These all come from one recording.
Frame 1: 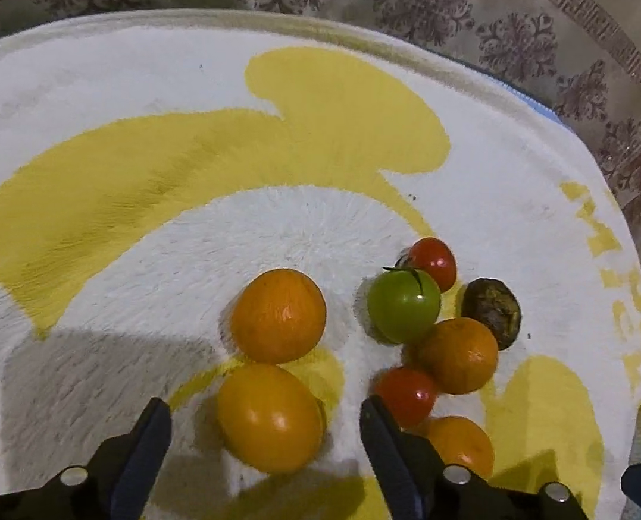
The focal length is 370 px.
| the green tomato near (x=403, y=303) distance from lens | 6.1 inches. |
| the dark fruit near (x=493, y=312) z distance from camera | 7.0 inches. |
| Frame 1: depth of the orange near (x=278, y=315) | 4.9 inches. |
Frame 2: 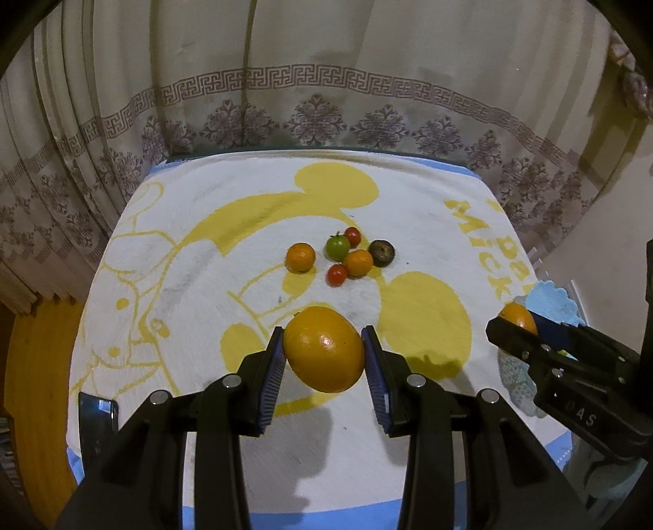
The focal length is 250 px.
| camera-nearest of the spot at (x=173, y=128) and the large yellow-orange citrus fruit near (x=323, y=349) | The large yellow-orange citrus fruit near (x=323, y=349). |
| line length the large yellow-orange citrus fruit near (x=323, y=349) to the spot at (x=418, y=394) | 1.8 inches. |
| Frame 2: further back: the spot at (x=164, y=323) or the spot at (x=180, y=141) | The spot at (x=180, y=141). |
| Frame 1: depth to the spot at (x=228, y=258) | 6.3 inches. |
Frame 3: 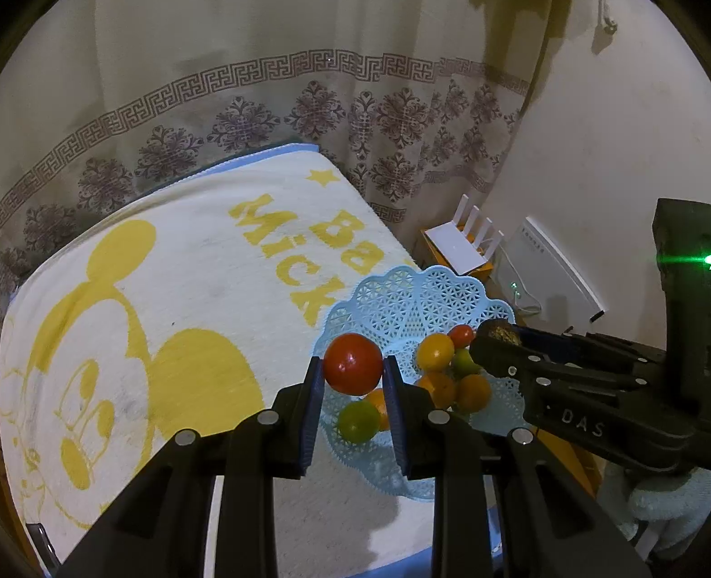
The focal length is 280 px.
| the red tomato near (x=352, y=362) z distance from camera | 4.4 inches. |
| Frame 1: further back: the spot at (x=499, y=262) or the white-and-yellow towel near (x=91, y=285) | The spot at (x=499, y=262). |
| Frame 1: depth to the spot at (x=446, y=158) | 9.8 inches. |
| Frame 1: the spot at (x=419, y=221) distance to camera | 8.3 inches. |
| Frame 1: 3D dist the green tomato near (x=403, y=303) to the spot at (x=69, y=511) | 5.5 inches. |
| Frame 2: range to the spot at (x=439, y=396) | 2.5 inches. |
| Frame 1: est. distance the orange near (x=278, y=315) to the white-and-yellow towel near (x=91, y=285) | 3.2 inches. |
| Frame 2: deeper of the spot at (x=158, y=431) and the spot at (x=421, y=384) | The spot at (x=421, y=384). |
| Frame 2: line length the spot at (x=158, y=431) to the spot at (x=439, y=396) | 3.2 inches. |
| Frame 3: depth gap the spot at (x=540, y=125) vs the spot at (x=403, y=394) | 19.6 inches. |
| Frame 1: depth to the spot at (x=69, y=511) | 1.9 inches. |
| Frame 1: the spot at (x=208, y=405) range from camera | 5.2 inches. |
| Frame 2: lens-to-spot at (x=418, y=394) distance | 2.6 inches. |
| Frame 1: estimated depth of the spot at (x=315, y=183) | 7.7 inches. |
